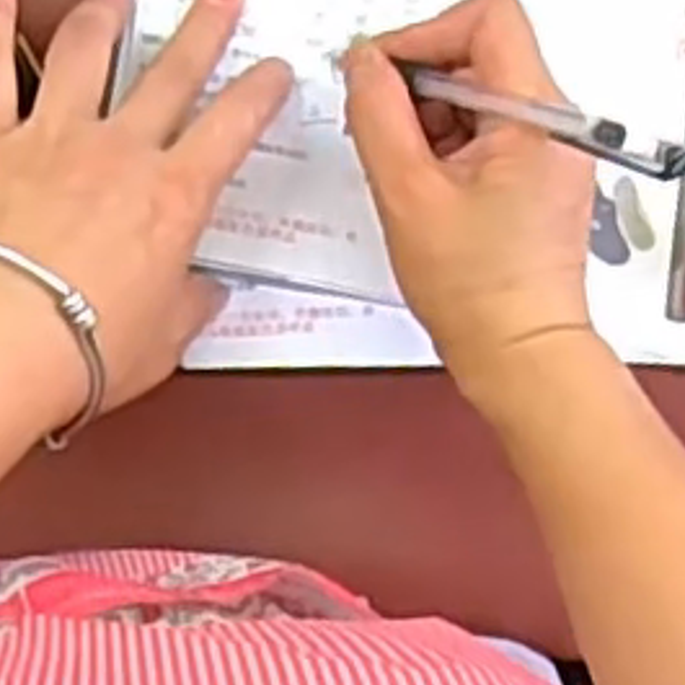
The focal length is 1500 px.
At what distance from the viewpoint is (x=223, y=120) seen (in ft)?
1.595

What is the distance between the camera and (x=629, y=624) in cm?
44.2

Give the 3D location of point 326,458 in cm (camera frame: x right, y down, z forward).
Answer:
(-0.6, 4.5, 59.2)

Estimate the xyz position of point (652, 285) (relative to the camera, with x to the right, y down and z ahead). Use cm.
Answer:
(11.5, -2.1, 55.8)

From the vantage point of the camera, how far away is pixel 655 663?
43.5cm

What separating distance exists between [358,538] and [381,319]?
95mm

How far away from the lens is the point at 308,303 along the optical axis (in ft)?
1.799

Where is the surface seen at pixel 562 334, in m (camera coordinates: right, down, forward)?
(0.071, -0.003, 0.488)

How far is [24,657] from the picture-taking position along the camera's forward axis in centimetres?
32.6

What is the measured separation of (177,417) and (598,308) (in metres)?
0.164

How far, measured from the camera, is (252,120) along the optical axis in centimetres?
49.0

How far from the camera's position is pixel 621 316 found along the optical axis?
56.1 centimetres

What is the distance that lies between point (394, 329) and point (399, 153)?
9.2 centimetres

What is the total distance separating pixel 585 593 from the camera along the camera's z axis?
0.461 m

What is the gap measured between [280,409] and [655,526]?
0.618ft

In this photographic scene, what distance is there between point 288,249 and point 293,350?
3.8 centimetres

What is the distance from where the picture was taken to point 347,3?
534mm
